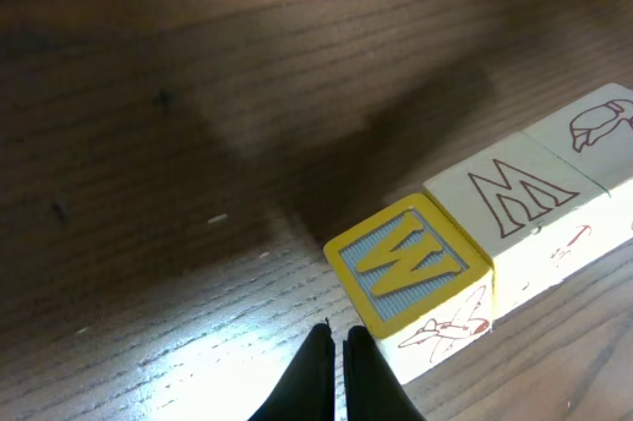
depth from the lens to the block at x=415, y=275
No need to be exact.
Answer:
approx. 9 cm
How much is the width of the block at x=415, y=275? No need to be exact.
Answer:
approx. 3 cm
